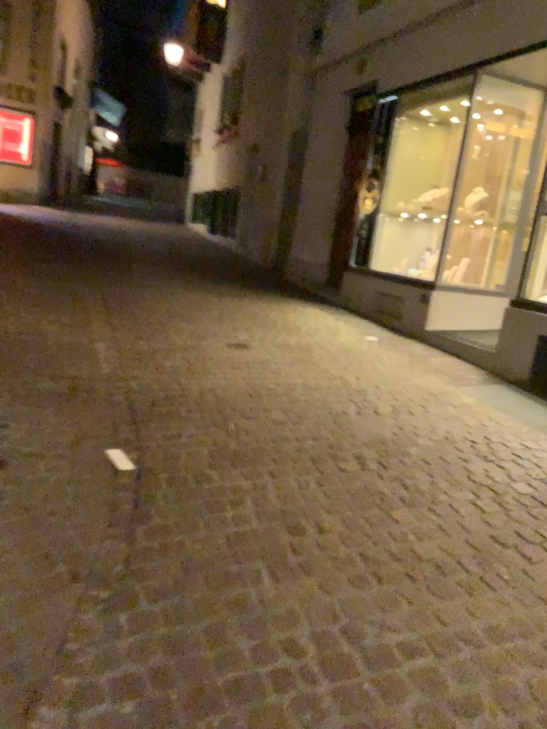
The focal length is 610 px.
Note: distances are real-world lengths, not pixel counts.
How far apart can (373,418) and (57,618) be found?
2.07m

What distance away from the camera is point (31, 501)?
7.27ft

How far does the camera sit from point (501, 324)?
455 centimetres

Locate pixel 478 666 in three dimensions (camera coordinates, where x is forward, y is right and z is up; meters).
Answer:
(1.66, 0.56, -0.84)

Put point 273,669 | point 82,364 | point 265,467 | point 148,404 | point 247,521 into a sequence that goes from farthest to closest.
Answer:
point 82,364 → point 148,404 → point 265,467 → point 247,521 → point 273,669

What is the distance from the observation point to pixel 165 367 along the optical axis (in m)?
3.88

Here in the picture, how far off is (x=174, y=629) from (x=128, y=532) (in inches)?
19.7

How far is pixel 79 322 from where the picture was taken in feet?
15.1

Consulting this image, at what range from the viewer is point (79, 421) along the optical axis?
2.92m

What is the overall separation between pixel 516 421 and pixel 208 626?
98.6 inches

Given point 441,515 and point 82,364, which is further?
point 82,364

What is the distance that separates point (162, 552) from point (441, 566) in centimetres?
95

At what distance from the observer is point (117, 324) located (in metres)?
4.70

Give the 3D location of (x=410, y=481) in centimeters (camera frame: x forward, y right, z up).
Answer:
(269, 61, -55)

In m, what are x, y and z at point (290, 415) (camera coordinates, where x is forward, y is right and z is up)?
(3.31, 0.10, -0.32)

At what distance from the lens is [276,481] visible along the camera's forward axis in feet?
8.52

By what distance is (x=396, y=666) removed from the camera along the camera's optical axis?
64.6 inches

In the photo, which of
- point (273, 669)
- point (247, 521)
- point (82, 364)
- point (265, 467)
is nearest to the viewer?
point (273, 669)

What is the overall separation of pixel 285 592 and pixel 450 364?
127 inches

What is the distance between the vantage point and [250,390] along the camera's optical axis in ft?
12.0

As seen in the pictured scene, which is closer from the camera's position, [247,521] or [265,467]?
[247,521]

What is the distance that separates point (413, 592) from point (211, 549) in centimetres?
68

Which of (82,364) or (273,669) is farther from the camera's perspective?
(82,364)
